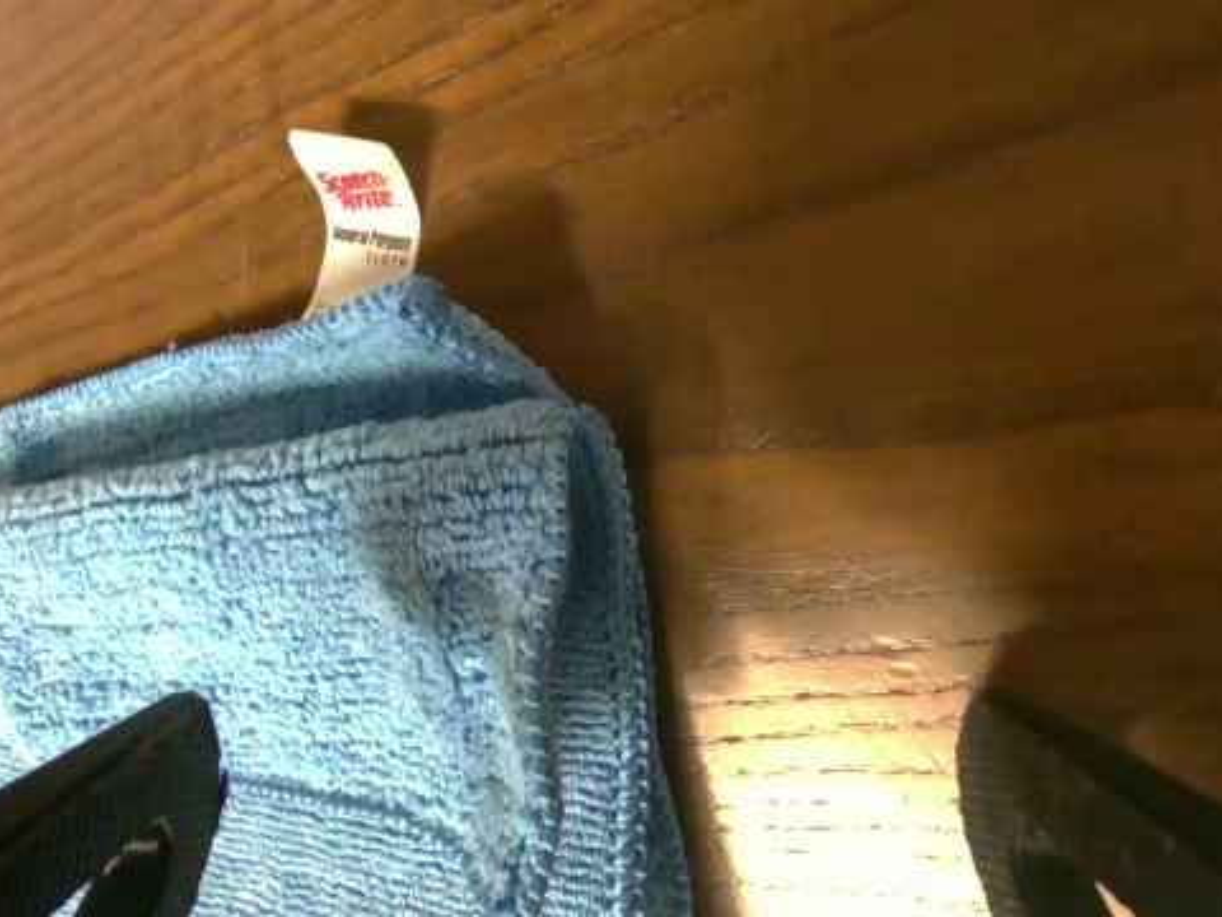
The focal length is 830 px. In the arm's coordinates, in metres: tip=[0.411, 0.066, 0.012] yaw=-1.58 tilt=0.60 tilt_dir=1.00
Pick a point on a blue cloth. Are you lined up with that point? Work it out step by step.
Blue cloth: at (294, 523)
Spot straight below the gripper: (638, 705)
Error right in the picture ≈ -0.050 m
Error up in the picture ≈ 0.022 m
Picture right, in the arm's axes = (cos(yaw), sin(yaw)) = (cos(-1.58), sin(-1.58)) = (-0.009, -1.000)
Picture up, in the arm's axes = (-sin(yaw), cos(yaw)) = (1.000, -0.009)
Move = error right × picture right + error up × picture up = -0.050 × (-0.009, -1.000) + 0.022 × (1.000, -0.009) = (0.022, 0.050) m
New position = tip + move = (0.411, 0.066) + (0.022, 0.050) = (0.433, 0.116) m
Distance to move = √(0.022² + 0.050²) = 0.055 m
Lined up (within 0.02 m)? 0.055 ≥ 0.02, so no
